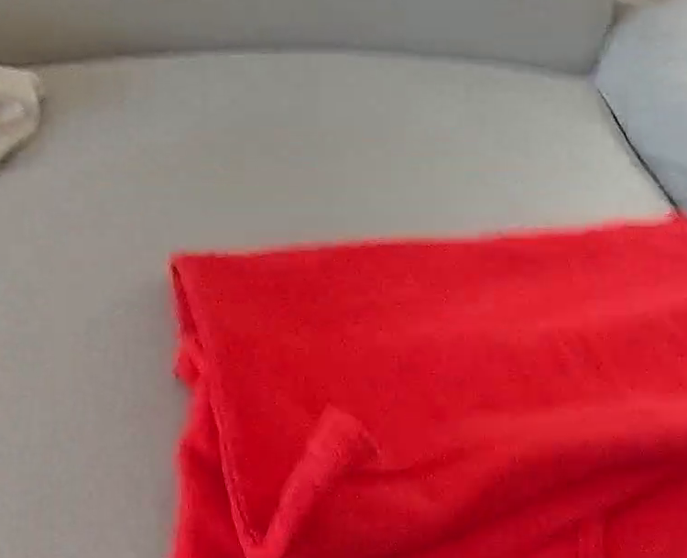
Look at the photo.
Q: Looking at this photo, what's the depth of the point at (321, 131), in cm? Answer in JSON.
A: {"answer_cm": 50.9}
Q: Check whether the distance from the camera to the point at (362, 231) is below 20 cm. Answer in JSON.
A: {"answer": false}
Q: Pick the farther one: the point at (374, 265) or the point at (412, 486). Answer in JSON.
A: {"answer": "point at (374, 265)"}
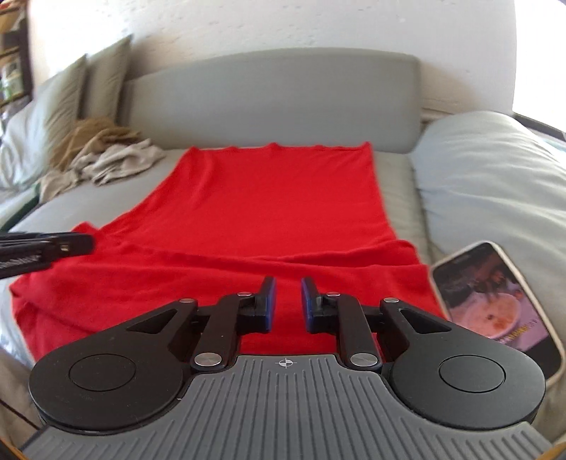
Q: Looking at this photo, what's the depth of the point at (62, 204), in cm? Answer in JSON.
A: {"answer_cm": 41.1}
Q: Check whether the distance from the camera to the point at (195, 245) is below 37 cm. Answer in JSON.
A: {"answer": true}
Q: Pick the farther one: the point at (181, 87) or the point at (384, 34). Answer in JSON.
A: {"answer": "point at (181, 87)"}
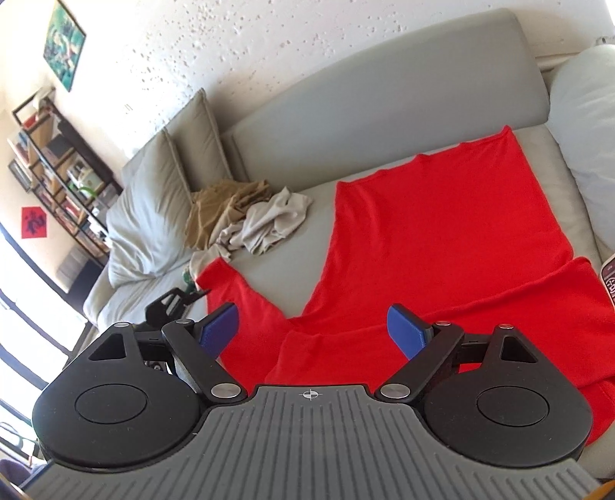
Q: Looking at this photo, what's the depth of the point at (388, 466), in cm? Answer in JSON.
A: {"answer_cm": 3.6}
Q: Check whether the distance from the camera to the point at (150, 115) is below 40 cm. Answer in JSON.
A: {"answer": false}
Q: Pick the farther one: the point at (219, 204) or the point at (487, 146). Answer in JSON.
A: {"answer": "point at (219, 204)"}
